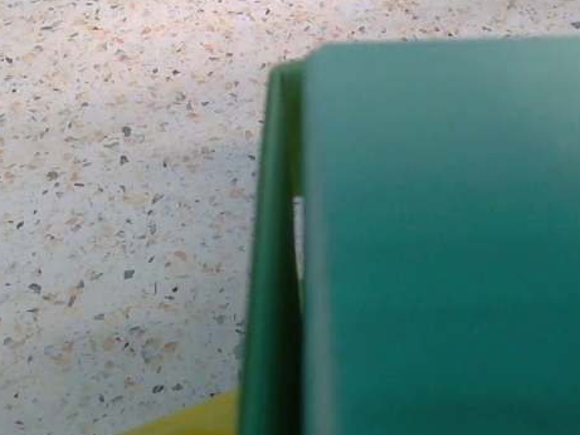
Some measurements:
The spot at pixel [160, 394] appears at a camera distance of 12.0 centimeters.
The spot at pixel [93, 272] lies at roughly 13.8 centimeters from the camera.
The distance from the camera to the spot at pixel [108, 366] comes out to 12.4 centimeters.
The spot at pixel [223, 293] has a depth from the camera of 13.3 centimeters.
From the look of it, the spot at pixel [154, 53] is 18.2 centimeters from the camera.
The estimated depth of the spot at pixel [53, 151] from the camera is 16.0 centimeters.
